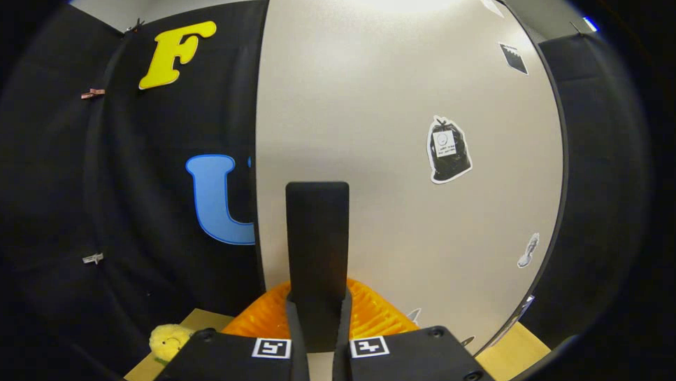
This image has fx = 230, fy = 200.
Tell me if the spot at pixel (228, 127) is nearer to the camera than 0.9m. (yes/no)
yes
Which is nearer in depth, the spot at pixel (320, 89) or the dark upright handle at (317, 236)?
dark upright handle at (317, 236)
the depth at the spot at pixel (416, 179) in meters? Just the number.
0.161
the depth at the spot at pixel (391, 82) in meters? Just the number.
0.150
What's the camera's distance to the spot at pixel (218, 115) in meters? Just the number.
0.564
